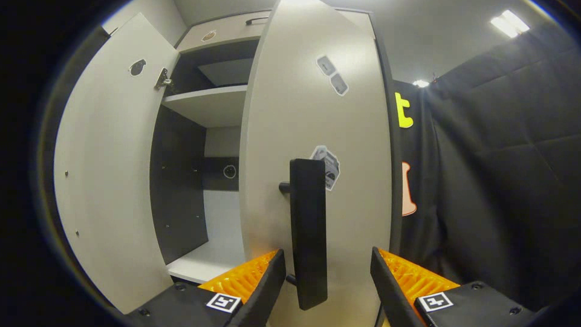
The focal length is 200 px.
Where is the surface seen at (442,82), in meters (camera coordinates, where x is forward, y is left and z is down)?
(0.776, -0.864, -0.571)

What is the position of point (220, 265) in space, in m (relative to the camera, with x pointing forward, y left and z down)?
(0.410, 0.196, 0.290)

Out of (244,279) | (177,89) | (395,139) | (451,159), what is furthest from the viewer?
(451,159)

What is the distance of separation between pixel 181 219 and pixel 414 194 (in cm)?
98.7

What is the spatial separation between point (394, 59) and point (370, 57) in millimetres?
1071

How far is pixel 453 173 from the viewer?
0.713 meters

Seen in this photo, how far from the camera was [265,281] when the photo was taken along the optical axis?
97 millimetres

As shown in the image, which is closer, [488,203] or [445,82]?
[488,203]

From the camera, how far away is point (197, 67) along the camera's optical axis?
0.472 metres

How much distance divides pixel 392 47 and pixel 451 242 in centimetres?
146.7

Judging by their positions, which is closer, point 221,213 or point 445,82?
point 221,213

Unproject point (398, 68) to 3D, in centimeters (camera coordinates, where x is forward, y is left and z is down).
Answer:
(100.6, -68.7, -75.0)

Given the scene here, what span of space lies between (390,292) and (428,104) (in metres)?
1.259

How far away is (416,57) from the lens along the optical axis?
96.5 cm

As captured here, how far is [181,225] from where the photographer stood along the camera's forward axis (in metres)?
0.440

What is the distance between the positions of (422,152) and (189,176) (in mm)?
1082

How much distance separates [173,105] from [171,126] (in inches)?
2.47

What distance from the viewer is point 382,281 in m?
0.094

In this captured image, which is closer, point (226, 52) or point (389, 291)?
point (389, 291)

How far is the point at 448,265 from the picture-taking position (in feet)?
1.973

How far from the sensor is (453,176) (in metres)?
0.710

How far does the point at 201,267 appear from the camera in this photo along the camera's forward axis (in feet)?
1.247

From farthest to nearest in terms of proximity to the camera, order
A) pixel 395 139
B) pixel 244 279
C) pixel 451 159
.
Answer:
pixel 451 159 > pixel 395 139 > pixel 244 279
